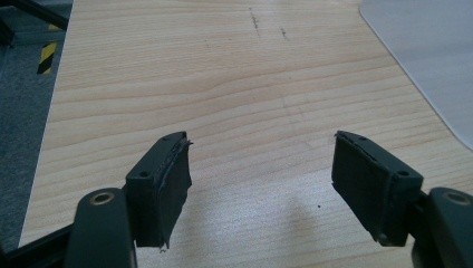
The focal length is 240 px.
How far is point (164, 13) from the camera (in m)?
0.202
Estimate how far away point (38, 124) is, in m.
0.834
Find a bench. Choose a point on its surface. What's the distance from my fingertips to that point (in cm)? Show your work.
Where the fingertips would meet: pixel (258, 147), depth ~ 11.2 cm
Bench: pixel (213, 84), depth ~ 16.2 cm
Forward = object depth - fingertip depth = 16.2 - 11.2 = 5.0 cm
Right of the fingertips ~ -2.5 cm
Down from the fingertips ~ -4.0 cm
Distance = sqrt(forward**2 + right**2 + down**2) = sqrt(5.0**2 + (-2.5)**2 + (-4.0)**2) = 6.9 cm
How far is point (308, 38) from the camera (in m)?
0.190
